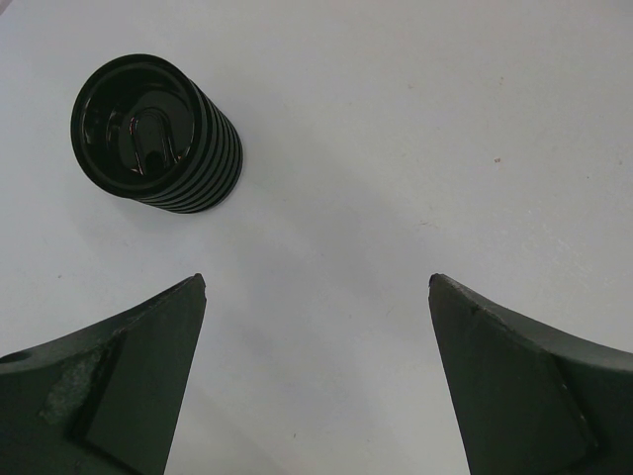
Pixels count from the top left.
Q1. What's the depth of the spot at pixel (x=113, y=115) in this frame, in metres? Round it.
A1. Estimated at 0.26 metres.

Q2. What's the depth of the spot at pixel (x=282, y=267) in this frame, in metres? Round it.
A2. Estimated at 0.31 metres.

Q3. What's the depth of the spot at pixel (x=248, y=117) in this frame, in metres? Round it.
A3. Estimated at 0.32 metres.

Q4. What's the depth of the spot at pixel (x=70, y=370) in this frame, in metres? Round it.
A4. Estimated at 0.07 metres.

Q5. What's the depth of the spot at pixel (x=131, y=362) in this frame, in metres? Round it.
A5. Estimated at 0.09 metres.

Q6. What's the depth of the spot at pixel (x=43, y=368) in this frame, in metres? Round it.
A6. Estimated at 0.07 metres.

